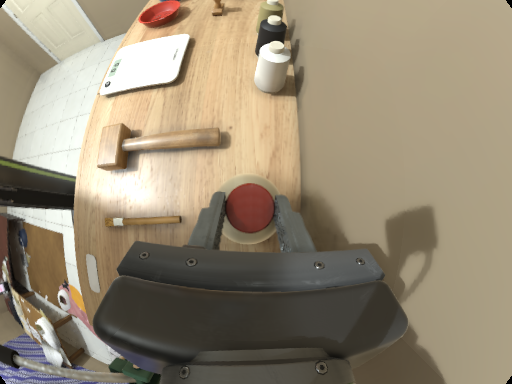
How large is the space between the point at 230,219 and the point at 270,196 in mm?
37

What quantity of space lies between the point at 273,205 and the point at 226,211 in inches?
1.50

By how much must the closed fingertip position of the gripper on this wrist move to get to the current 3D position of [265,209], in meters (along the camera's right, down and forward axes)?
(0.013, 0.004, -0.011)

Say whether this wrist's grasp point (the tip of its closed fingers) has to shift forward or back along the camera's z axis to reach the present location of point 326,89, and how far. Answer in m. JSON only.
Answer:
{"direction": "forward", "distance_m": 0.048}

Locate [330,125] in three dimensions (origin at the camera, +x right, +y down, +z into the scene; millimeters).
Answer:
(91, -81, 210)

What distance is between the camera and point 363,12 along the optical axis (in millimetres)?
99

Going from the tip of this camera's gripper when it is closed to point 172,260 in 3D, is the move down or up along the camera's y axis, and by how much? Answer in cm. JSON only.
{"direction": "down", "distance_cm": 1.7}

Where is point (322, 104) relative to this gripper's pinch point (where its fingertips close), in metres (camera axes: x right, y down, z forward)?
(0.096, -0.129, 0.065)

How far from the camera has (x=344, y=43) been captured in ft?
0.482

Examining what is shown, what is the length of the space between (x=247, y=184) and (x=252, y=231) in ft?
0.125

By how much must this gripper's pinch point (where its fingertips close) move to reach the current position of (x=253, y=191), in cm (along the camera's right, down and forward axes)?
(0.3, -1.0, -1.0)

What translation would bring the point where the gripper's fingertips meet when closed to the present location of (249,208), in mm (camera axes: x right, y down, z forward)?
(0, 3, -12)

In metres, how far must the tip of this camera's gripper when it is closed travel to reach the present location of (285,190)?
0.173

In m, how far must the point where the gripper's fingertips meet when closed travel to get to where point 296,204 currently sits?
0.180

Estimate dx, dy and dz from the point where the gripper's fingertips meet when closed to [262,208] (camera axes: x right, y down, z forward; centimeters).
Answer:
(1.0, 0.3, -1.1)

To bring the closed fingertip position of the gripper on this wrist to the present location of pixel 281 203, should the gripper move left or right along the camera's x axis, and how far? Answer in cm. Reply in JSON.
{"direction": "right", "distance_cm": 2.5}

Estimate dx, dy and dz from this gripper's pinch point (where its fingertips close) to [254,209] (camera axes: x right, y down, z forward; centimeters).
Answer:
(0.4, 0.4, -1.2)

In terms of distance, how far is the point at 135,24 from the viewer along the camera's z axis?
0.353m

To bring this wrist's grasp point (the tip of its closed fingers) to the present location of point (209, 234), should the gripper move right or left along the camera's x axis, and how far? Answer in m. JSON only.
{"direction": "left", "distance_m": 0.021}

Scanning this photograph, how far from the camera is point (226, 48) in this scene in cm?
35.2
